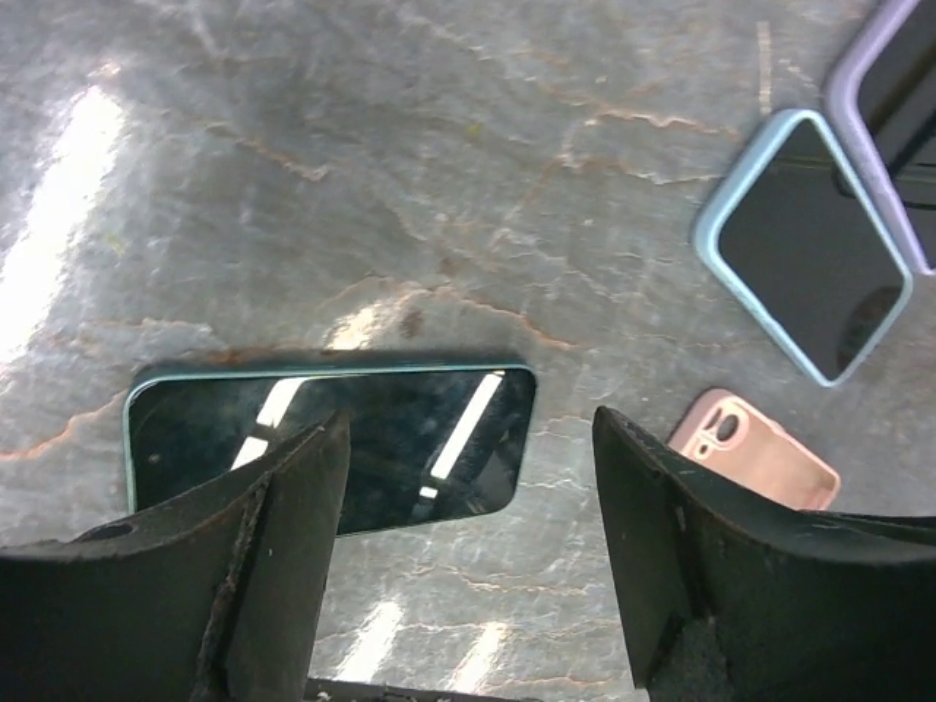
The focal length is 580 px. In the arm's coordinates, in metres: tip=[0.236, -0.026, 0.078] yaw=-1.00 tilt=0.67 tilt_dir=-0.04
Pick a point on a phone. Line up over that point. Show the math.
Phone: at (805, 252)
Spot straight below the gripper: (390, 345)
Error right in the picture: about 0.197 m
Error up in the picture: about 0.021 m
Picture right, in the arm's axes = (cos(yaw), sin(yaw)) = (cos(-1.00), sin(-1.00)) = (0.540, -0.841)
Picture up, in the arm's axes = (-sin(yaw), cos(yaw)) = (0.841, 0.540)
Move = error right * picture right + error up * picture up = 0.197 * (0.540, -0.841) + 0.021 * (0.841, 0.540) = (0.124, -0.154) m
New position = tip + move = (0.236, -0.026) + (0.124, -0.154) = (0.360, -0.180) m
Length of the move = sqrt(0.124^2 + (-0.154)^2) = 0.198 m
Lined up already (within 0.02 m)? 0.198 >= 0.02, so no
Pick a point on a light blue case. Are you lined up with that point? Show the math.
Light blue case: at (771, 135)
Spot straight below the gripper: (390, 345)
Error right in the picture: about 0.163 m
Error up in the picture: about 0.072 m
Picture right, in the arm's axes = (cos(yaw), sin(yaw)) = (cos(-1.00), sin(-1.00)) = (0.540, -0.841)
Picture up, in the arm's axes = (-sin(yaw), cos(yaw)) = (0.841, 0.540)
Move = error right * picture right + error up * picture up = 0.163 * (0.540, -0.841) + 0.072 * (0.841, 0.540) = (0.149, -0.098) m
New position = tip + move = (0.236, -0.026) + (0.149, -0.098) = (0.385, -0.124) m
Length of the move = sqrt(0.149^2 + (-0.098)^2) = 0.178 m
Lined up (within 0.02 m)? 0.178 >= 0.02, so no
